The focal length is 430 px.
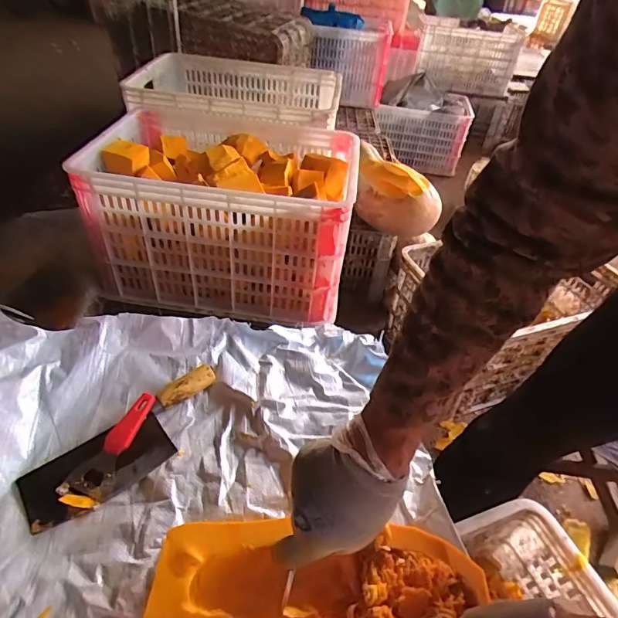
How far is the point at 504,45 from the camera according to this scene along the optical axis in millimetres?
2345

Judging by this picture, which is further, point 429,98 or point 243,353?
point 429,98

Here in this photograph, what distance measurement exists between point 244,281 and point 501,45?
232.7cm

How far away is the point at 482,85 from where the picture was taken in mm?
2379

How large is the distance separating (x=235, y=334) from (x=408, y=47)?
2318 millimetres

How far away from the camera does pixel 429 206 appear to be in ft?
3.270

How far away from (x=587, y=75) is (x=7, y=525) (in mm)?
643

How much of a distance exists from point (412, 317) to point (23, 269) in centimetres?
98.5

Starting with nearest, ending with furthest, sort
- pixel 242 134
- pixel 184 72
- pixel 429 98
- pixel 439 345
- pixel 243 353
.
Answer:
pixel 439 345
pixel 243 353
pixel 242 134
pixel 184 72
pixel 429 98

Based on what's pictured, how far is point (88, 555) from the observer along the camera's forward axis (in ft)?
1.510

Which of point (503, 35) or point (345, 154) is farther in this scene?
point (503, 35)

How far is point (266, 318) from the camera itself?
0.915 meters

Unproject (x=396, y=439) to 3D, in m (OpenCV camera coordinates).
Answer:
(0.066, 0.098, 0.326)

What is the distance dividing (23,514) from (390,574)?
410 millimetres

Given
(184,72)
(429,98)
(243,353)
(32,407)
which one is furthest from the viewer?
(429,98)

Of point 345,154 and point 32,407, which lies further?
point 345,154

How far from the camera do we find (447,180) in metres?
2.211

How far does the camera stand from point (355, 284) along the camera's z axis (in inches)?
51.51

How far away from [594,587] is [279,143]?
0.979 metres

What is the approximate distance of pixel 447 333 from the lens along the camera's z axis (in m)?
0.320

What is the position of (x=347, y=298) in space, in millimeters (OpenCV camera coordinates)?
(117, -32, 1320)

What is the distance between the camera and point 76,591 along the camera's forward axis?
428 millimetres

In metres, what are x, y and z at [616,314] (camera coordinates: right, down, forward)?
(0.359, 0.007, 0.506)
